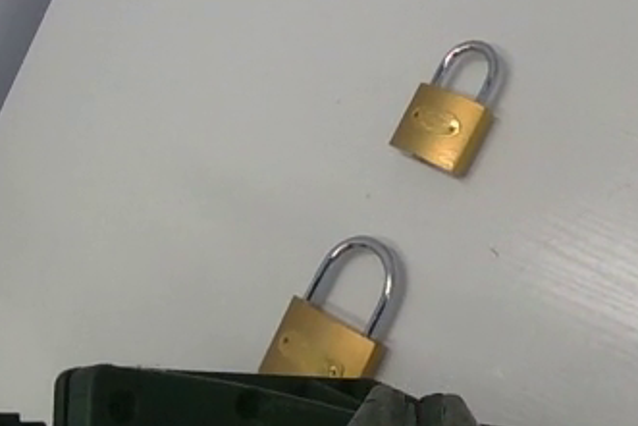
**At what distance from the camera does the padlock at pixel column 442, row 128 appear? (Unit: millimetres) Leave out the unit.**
406

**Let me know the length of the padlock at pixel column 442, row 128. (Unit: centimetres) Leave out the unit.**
7.3

